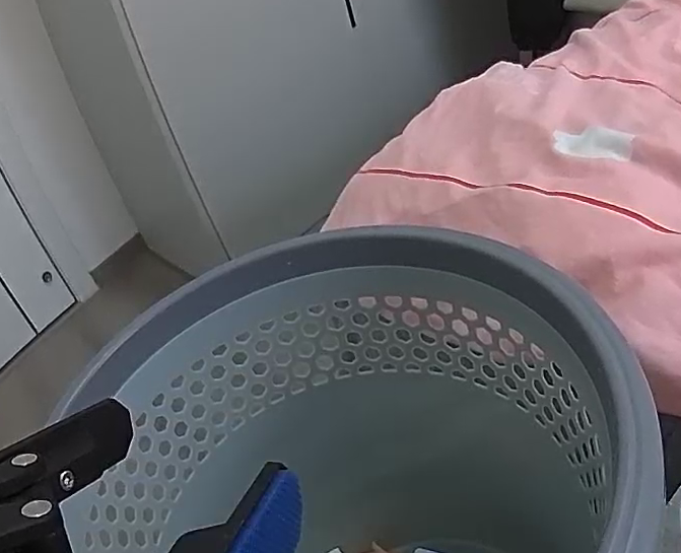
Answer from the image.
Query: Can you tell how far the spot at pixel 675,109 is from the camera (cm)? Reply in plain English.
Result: From the viewpoint of this photo, the spot at pixel 675,109 is 51.4 cm away.
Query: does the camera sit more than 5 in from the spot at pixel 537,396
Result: yes
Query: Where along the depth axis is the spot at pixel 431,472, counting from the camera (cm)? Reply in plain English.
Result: The distance between the lens and the spot at pixel 431,472 is 37.3 cm.
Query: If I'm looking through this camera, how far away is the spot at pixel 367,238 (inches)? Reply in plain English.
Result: From the lens, the spot at pixel 367,238 is about 12.1 in away.
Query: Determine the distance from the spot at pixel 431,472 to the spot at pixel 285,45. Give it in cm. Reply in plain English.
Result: From the spot at pixel 431,472 to the spot at pixel 285,45 it is 112.7 cm.
